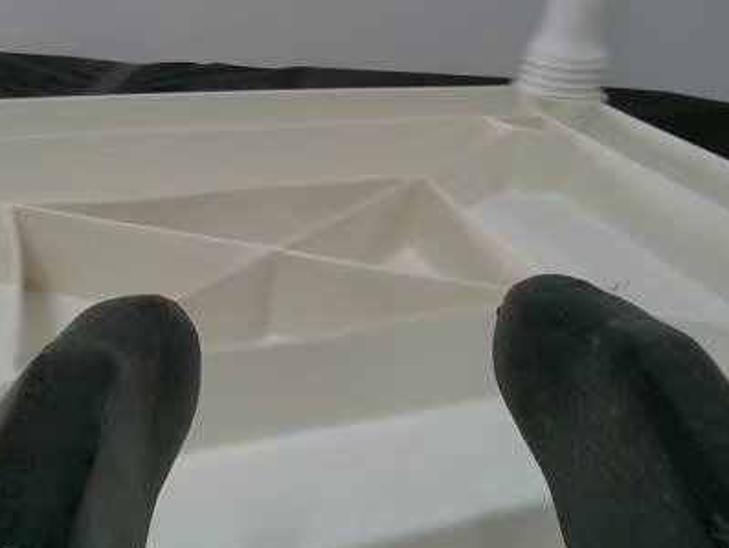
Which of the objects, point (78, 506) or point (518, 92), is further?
point (518, 92)

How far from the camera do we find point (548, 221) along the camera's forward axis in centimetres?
39.1

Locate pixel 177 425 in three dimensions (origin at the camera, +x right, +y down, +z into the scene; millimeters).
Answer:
(-24, 19, 94)

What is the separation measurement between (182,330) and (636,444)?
2.22 inches

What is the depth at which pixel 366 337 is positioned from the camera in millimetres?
207

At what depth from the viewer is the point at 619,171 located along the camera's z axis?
37.3cm

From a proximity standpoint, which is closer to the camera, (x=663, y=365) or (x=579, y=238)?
(x=663, y=365)

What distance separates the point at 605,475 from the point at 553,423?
0.56 inches

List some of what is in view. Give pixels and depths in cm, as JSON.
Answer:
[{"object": "ribbed underside", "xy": [298, 263], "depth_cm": 23.4}]

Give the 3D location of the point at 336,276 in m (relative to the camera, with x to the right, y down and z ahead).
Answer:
(-0.009, 0.001, 0.236)

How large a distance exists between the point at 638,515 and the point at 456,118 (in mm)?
338

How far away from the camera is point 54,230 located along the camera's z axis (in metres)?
0.252

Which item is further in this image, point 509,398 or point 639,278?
point 639,278

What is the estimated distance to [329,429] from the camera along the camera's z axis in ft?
0.714

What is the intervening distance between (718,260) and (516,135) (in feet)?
0.440

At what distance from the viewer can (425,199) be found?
13.21 inches

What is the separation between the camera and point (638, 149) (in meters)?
0.419

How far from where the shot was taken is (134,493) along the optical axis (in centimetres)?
7.4
